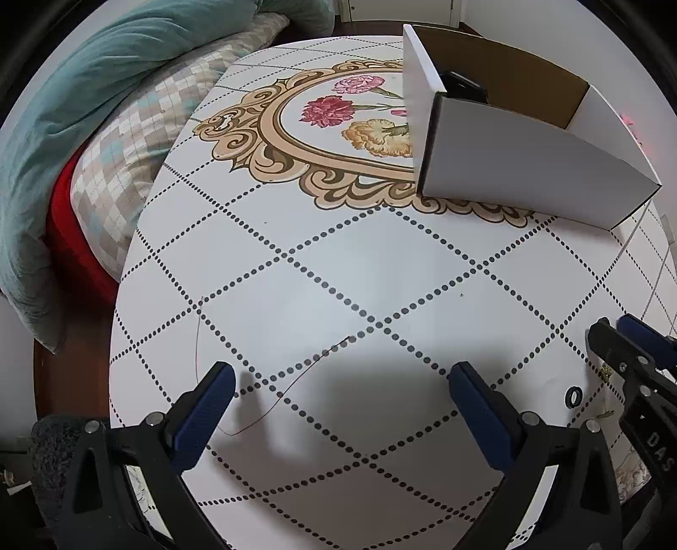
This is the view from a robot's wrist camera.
Tell me how far into the scene the spot at pixel (177, 411) sits, measured from the camera.
A: 3cm
B: 7cm
B
Tell me how far into the scene the spot at pixel (287, 240) sits, measured from the camera.
A: 14cm
B: 23cm
A
Tell me how far into the scene the spot at pixel (327, 315) sits, measured from the camera.
A: 13cm
B: 7cm
A
Tell me how far into the scene the spot at pixel (456, 471) sits, measured from the camera.
A: 16cm
B: 10cm
B
Tell me how far into the scene the spot at pixel (166, 295) sits, measured from the camera.
A: 22cm
B: 9cm
C: 14cm
C
Tell me how far into the scene the spot at pixel (228, 392) sits, measured from the camera.
A: 10cm
B: 6cm
C: 2cm
D: 3cm
A
